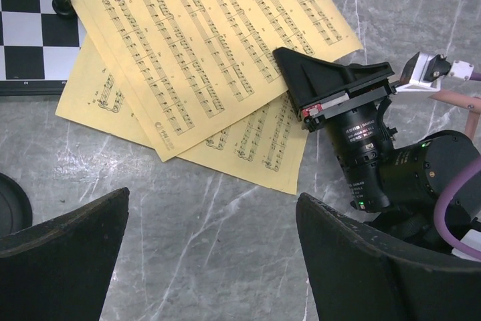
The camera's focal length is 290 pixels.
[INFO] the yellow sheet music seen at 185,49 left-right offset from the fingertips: Left by 4.0cm.
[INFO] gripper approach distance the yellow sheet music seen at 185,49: 23.2cm.
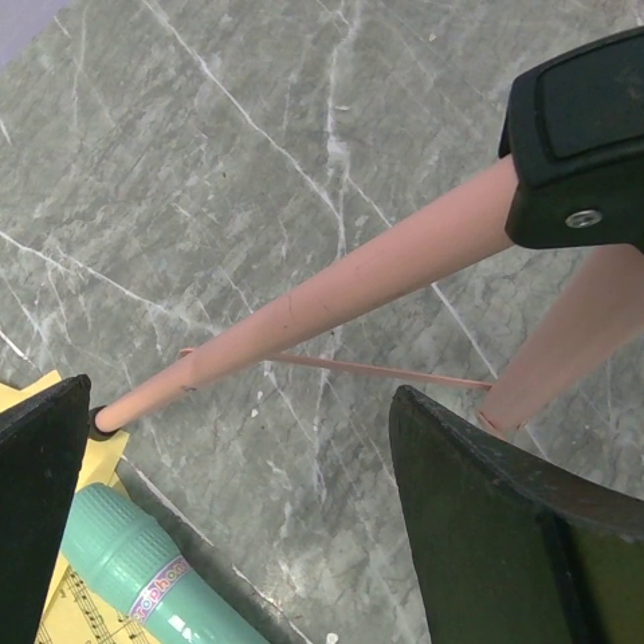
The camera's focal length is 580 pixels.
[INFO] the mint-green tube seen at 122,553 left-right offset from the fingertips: Left by 6.2cm.
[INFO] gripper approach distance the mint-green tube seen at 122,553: 1.0cm.
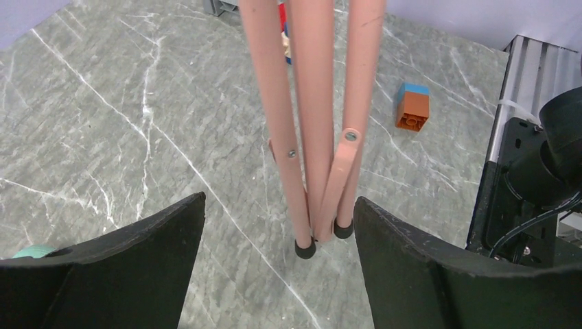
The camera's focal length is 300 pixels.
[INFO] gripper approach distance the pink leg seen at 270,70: 2.8cm.
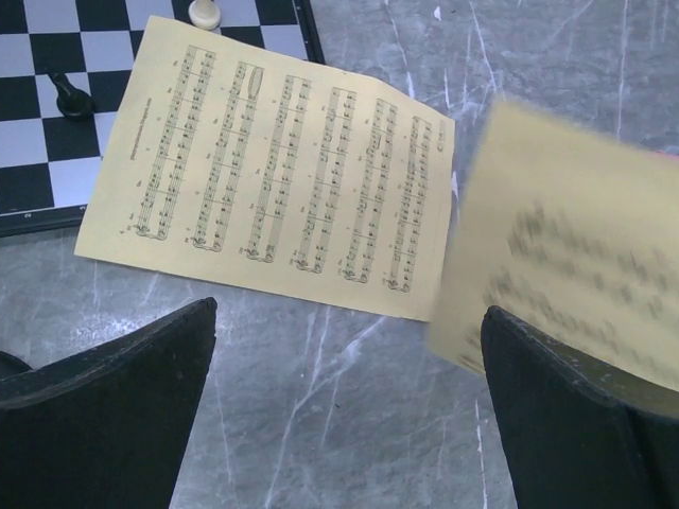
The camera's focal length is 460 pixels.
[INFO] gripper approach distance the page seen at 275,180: 21.0cm.
